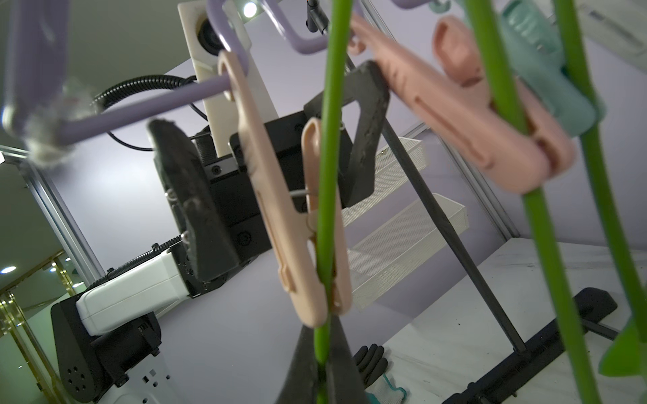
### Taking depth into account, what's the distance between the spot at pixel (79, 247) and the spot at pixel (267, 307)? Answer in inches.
20.0in.

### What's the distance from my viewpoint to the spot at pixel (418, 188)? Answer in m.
0.347m.

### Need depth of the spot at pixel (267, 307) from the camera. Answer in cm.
62.5cm.

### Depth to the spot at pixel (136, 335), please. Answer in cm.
32.0cm.

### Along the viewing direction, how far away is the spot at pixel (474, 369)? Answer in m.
0.392m.

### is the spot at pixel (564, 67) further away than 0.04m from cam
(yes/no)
Yes.

